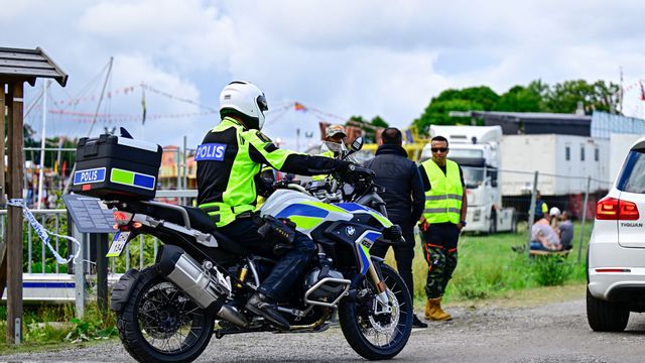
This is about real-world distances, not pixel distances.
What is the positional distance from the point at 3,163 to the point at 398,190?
372 centimetres

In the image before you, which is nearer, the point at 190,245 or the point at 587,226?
the point at 190,245

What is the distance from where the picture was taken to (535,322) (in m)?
12.1

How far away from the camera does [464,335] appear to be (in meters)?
10.9

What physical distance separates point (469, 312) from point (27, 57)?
5.86 metres

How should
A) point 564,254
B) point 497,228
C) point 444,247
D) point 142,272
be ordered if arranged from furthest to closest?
point 497,228 > point 564,254 > point 444,247 > point 142,272

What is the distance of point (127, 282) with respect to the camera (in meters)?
7.66

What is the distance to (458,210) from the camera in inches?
487

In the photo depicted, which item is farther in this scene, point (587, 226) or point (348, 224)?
point (587, 226)

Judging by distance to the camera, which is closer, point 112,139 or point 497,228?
point 112,139

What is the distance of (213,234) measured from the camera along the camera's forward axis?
26.2 ft

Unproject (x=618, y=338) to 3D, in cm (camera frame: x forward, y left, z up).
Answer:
(1030, -250, -132)

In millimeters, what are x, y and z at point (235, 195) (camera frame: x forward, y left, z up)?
(8164, 584, -91)

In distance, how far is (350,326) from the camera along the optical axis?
340 inches

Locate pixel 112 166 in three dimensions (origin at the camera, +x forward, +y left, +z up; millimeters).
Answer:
(7586, 1308, 91)

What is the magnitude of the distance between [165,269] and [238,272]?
68 centimetres

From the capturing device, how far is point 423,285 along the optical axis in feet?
49.9

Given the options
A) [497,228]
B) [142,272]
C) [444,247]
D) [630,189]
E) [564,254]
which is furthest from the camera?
[497,228]

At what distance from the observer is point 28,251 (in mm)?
12734

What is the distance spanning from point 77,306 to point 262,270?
142 inches

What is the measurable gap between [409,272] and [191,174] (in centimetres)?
819

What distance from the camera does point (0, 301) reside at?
476 inches

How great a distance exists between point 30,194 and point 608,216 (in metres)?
15.9
